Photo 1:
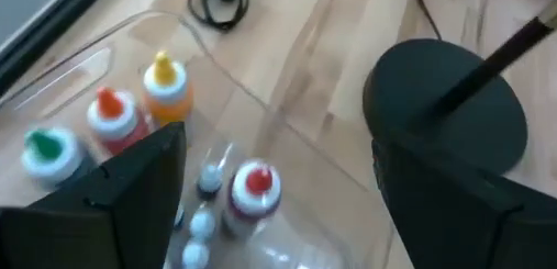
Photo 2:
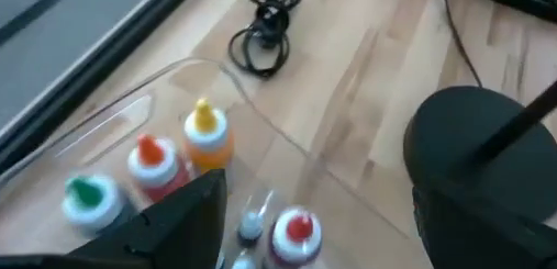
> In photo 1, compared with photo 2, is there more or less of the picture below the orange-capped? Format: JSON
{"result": "more"}
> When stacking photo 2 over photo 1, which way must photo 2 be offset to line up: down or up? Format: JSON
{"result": "up"}
